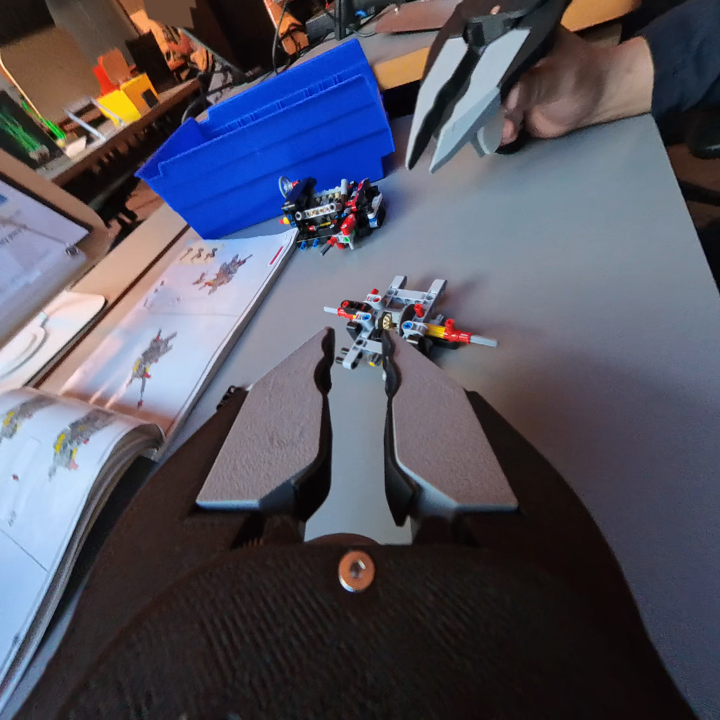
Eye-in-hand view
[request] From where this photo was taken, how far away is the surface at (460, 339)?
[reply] Maybe 18.5 cm.
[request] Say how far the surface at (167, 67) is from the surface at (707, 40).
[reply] approx 489.0 cm
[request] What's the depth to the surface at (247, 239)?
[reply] That's 38.6 cm.
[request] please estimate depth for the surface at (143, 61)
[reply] I'd say 309.4 cm.
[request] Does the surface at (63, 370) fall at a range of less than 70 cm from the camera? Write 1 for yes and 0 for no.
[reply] 1
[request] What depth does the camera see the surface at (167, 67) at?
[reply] Its depth is about 331.3 cm.
